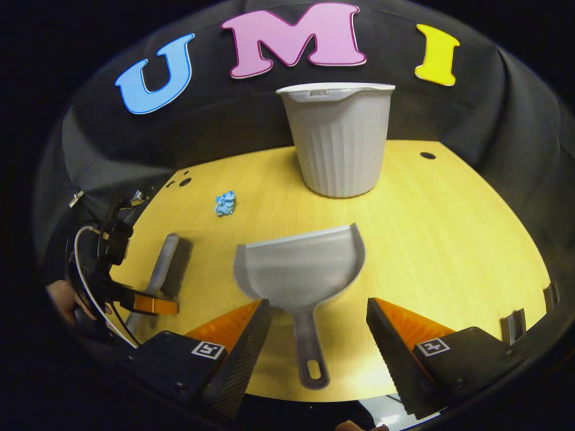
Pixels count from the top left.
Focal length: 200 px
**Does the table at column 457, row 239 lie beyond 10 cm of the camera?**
yes

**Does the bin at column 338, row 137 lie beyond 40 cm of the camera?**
no

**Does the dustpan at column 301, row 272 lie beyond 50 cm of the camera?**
no

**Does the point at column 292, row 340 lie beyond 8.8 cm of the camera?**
yes

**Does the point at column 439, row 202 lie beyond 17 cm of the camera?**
yes

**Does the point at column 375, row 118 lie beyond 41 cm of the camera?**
no

